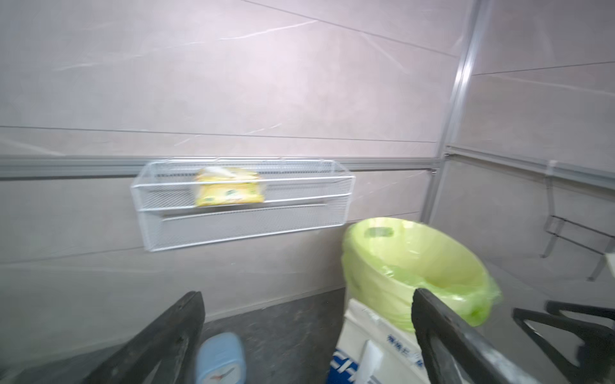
> Does the yellow tissue pack appear on the left or right relative to the tool tip?
Left.
> If the end effector travels 60 centimeters straight along where it's pointed, does it stop short of the yellow tissue pack? Write 1 for yes and 0 for no.
0
